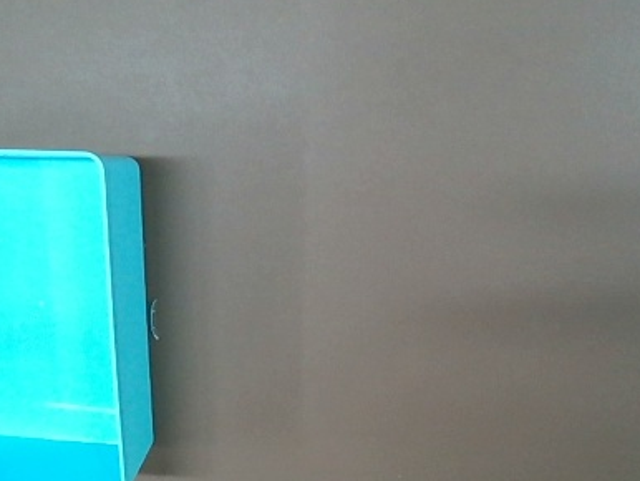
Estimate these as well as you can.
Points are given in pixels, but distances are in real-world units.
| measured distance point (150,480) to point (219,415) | 114 mm |
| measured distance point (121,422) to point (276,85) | 337 mm |
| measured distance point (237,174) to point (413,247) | 177 mm |
